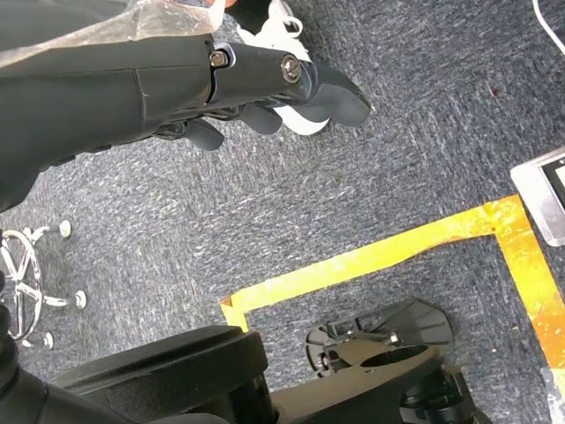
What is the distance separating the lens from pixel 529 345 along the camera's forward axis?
0.511 m

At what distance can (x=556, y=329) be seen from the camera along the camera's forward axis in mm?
501

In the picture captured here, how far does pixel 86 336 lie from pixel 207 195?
463mm

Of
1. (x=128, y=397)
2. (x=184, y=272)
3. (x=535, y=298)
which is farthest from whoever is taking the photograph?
(x=184, y=272)

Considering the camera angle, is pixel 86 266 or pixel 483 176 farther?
pixel 86 266

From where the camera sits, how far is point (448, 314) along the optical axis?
54.8cm

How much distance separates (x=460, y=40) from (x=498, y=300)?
0.365 m

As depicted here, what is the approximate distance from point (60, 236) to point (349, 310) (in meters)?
0.711

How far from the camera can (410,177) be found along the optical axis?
1.884 ft

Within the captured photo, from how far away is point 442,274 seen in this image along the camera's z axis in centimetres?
55.3

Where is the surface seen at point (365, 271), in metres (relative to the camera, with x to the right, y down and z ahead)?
(0.125, 0.091, 0.595)

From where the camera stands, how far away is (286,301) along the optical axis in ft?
2.110

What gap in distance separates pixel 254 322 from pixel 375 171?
32.7 cm

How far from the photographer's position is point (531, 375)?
0.509 metres

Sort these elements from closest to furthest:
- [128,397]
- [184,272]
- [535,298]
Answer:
[128,397], [535,298], [184,272]

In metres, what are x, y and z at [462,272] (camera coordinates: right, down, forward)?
(0.247, 0.084, 0.544)

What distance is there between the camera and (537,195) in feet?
1.673

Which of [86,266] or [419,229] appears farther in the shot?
[86,266]

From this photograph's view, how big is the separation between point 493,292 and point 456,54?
13.21 inches

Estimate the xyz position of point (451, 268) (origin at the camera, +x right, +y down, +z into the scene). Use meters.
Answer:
(0.235, 0.080, 0.549)

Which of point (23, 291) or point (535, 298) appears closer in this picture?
point (535, 298)

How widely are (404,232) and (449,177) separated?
3.93 inches

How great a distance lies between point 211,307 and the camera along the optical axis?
0.705 metres
